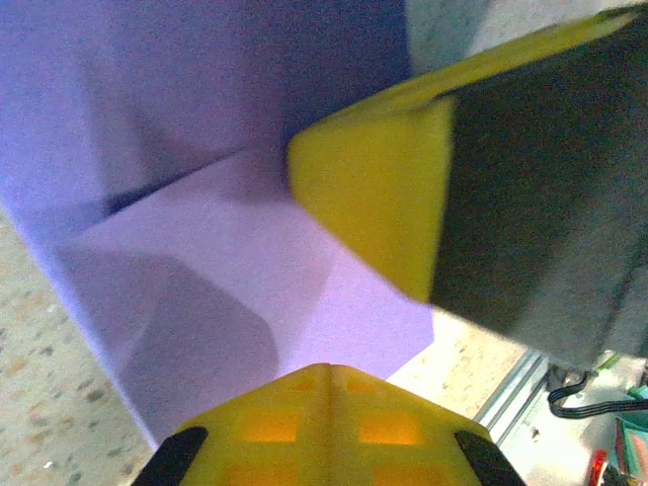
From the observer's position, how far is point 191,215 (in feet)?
0.25

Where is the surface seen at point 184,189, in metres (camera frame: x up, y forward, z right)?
(0.010, 0.074, -0.026)

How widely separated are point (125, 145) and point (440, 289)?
0.193ft

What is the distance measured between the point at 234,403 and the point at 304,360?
0.04 m

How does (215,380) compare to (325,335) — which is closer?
(215,380)

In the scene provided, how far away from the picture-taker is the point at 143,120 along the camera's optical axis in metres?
0.07

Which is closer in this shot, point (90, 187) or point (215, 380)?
point (90, 187)

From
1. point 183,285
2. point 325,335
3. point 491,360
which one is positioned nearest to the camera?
point 183,285

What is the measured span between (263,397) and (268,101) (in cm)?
5.8

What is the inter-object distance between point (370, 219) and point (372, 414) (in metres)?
0.04

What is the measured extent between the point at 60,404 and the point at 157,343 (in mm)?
19

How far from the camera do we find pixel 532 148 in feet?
0.18

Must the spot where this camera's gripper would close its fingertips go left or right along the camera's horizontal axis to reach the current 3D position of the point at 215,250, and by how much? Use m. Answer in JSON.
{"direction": "left", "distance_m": 0.024}

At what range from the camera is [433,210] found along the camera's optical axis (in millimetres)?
62

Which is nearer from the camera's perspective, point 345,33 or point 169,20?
point 169,20

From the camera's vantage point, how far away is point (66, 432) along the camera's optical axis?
0.07m

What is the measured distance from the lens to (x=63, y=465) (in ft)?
0.24

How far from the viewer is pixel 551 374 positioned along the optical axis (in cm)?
27.6

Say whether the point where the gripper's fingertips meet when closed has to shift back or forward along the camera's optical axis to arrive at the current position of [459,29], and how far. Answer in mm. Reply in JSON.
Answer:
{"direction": "forward", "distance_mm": 21}

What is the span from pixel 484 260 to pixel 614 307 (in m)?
0.02

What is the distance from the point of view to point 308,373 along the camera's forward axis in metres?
0.08

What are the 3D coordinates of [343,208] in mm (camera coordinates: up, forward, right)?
(7, 76, 4)

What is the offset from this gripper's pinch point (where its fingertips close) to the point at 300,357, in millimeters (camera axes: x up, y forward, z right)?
(3, 14, -8)

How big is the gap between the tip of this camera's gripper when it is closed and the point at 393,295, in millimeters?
44

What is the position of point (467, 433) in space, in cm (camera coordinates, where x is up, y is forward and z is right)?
(-3.0, 6.1, 2.3)

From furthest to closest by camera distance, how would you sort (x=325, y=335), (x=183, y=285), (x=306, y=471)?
1. (x=325, y=335)
2. (x=183, y=285)
3. (x=306, y=471)

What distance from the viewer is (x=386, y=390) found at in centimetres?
7.6
